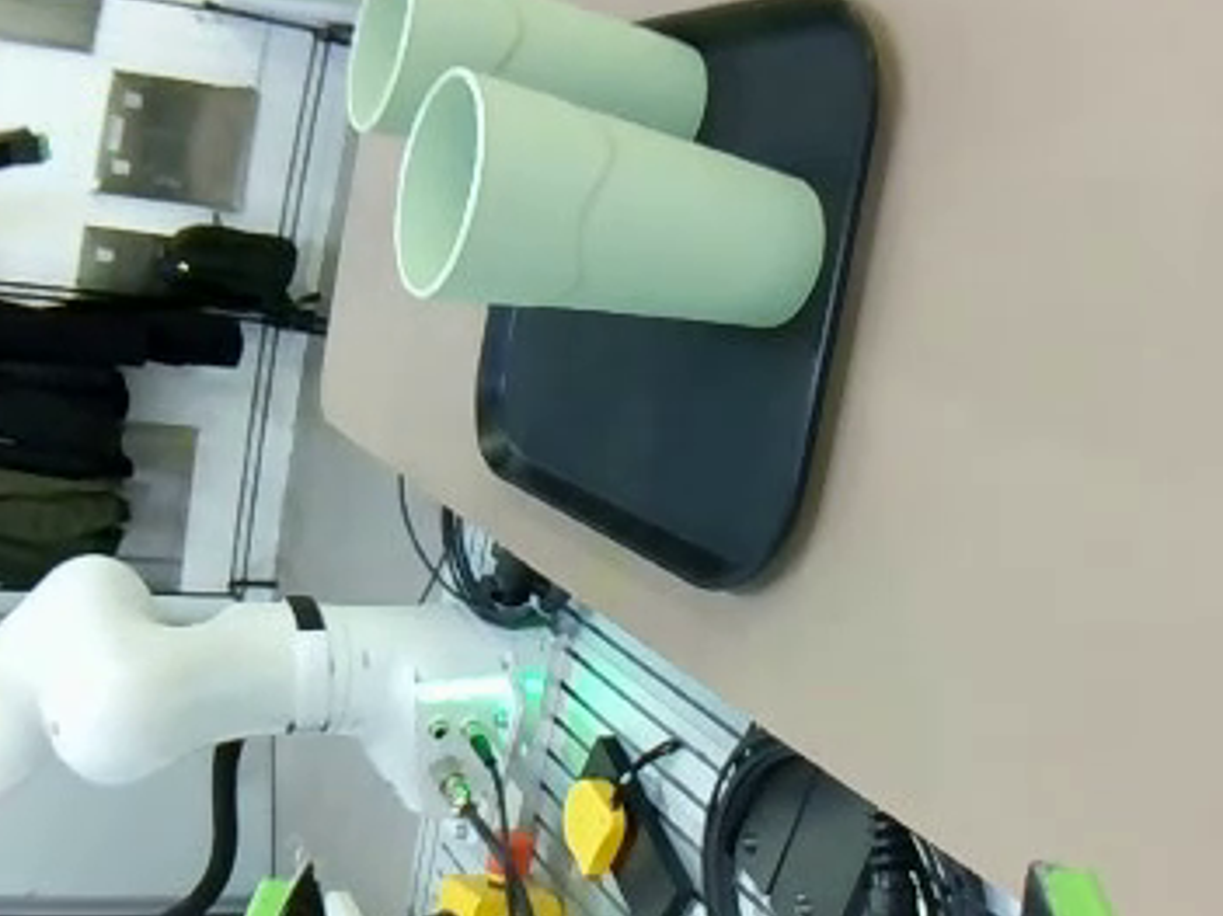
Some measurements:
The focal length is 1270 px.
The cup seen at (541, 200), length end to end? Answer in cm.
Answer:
It comes to about 17.1 centimeters.
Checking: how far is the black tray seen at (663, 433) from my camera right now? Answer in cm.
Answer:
I'd say 61.1 centimeters.
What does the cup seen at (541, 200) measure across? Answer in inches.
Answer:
roughly 2.8 inches
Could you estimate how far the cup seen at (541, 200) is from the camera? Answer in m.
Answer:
0.432 meters, roughly.
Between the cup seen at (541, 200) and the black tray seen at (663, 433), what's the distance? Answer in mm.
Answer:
roughly 196 millimeters
